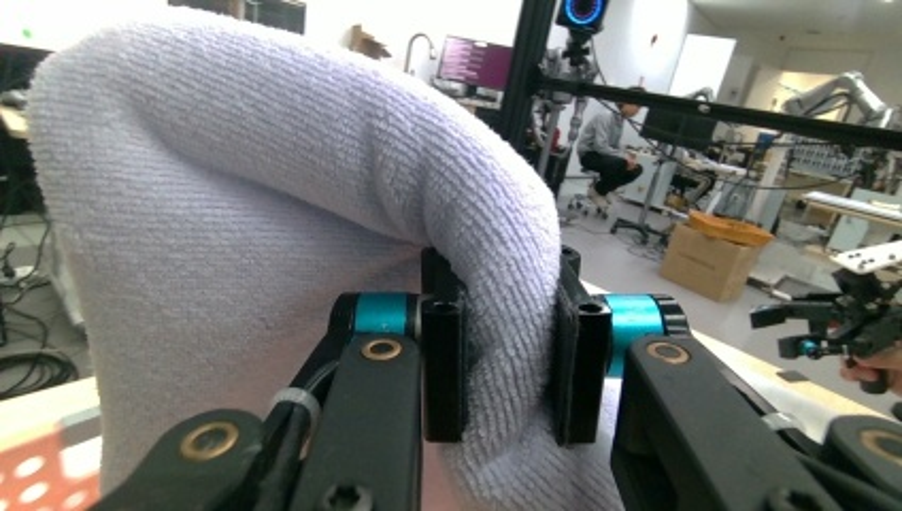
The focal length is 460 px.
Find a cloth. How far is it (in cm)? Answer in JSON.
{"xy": [207, 120], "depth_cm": 8.7}
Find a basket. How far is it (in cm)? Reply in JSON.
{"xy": [728, 228], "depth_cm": 272.1}
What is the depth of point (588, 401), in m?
0.08
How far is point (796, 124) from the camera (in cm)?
106.6
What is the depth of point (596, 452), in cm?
8.3
